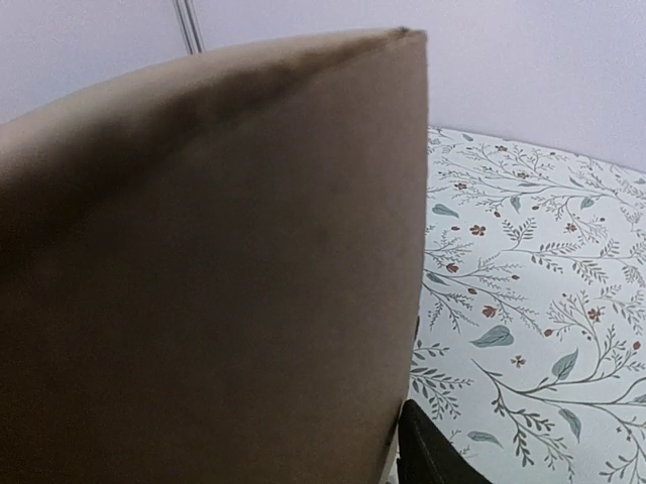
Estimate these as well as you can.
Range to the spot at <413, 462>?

It's roughly 0.076 meters from the lens.

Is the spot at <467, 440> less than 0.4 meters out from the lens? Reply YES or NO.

YES

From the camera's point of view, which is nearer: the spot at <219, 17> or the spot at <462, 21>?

The spot at <462, 21> is nearer.

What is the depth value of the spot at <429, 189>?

That's 0.389 meters.

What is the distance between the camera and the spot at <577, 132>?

Roughly 0.385 meters from the viewpoint.

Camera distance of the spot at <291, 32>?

Around 0.545 meters.

